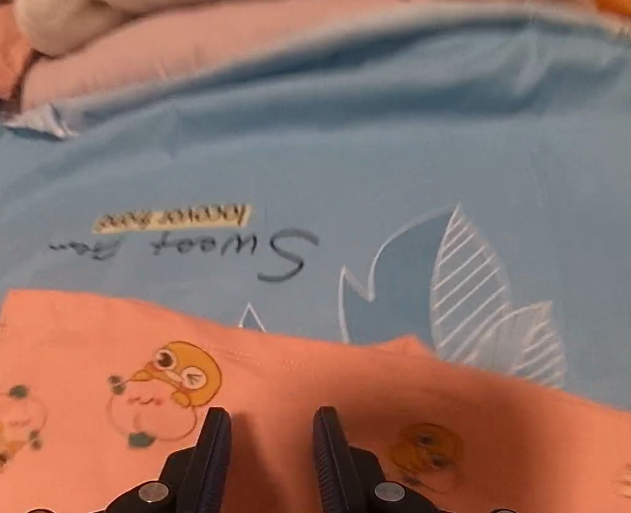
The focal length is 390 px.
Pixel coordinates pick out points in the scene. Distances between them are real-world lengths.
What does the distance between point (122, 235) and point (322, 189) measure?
0.385 feet

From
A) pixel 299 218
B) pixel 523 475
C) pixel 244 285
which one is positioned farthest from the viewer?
pixel 299 218

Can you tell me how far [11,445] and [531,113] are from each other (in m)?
0.328

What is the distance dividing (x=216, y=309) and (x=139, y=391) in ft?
0.164

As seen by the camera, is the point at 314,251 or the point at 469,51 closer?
the point at 314,251

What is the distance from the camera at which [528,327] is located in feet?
0.467

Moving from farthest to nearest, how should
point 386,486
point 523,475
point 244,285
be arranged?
point 244,285 → point 523,475 → point 386,486

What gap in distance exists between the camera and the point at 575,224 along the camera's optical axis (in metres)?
0.169

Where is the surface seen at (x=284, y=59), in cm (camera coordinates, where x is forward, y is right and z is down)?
(23.1, -1.7, -12.8)

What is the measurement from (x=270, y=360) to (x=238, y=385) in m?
0.015

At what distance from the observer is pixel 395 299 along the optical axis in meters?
0.160

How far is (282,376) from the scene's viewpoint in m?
0.133

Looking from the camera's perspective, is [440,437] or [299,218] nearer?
[440,437]

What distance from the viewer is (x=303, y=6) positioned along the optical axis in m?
0.254

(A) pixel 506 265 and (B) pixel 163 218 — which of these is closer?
(A) pixel 506 265

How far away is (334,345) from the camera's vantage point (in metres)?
0.139

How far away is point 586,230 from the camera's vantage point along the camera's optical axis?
0.545 ft

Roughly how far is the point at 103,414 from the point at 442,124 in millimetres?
231

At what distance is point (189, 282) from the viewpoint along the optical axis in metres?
0.179

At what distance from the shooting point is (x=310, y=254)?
18.0 centimetres

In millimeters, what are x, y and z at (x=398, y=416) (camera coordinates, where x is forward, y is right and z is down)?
(119, 28, 51)

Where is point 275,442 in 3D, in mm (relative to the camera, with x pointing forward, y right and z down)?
(117, -12, 60)

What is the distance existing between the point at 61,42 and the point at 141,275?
351 mm
